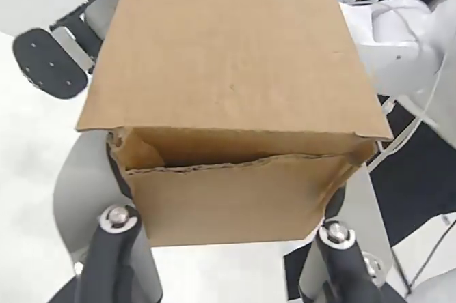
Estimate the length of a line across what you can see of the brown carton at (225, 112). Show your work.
True size ~ 8.5 cm
Edges: (84, 107), (384, 118)
Size in pixels = sqrt((384 - 84)**2 + (118 - 107)**2) = 300 px
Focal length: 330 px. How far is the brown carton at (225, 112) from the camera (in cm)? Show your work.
Distance from the camera = focal length * true size / size in pixels = 330 * 8.5 / 300 = 9.3 cm
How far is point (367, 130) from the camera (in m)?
0.091
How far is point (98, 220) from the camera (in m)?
0.089
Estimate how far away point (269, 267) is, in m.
0.484
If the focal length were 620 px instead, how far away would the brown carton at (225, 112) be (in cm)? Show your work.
Distance from the camera = focal length * true size / size in pixels = 620 * 8.5 / 300 = 17.6 cm
